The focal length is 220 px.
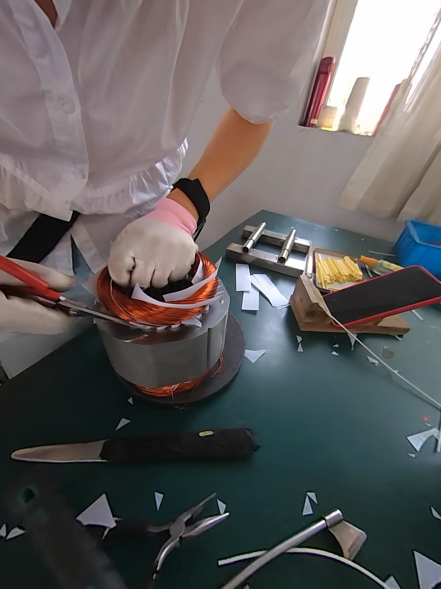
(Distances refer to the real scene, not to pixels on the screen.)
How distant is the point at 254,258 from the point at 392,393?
37.3 centimetres

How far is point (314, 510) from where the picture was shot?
8.35 inches

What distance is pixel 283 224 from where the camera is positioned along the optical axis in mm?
772

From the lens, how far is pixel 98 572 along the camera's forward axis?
150 millimetres

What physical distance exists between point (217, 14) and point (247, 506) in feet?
1.358

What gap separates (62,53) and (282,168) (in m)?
1.121

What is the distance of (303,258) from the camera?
614mm

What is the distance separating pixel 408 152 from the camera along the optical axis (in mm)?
789

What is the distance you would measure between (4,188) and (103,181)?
3.82 inches

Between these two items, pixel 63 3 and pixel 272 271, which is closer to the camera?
pixel 63 3

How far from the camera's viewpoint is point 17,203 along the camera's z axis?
24.0 cm

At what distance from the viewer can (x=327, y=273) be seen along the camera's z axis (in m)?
0.531

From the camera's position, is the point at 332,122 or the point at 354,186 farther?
the point at 332,122

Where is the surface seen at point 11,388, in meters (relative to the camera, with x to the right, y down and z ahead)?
(-0.271, 0.122, 0.284)

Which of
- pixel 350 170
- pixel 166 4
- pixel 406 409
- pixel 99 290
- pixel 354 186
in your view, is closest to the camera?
pixel 166 4

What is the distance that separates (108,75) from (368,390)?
459 millimetres

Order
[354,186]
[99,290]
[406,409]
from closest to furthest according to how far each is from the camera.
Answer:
[99,290] → [406,409] → [354,186]

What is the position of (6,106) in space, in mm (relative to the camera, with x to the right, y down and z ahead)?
(-146, -128, 148)

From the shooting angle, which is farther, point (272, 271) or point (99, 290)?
point (272, 271)

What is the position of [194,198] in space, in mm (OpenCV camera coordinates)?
(-34, -130, 294)

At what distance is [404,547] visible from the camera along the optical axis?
0.657 feet

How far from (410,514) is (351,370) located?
16.4 cm

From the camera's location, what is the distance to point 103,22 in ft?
0.450
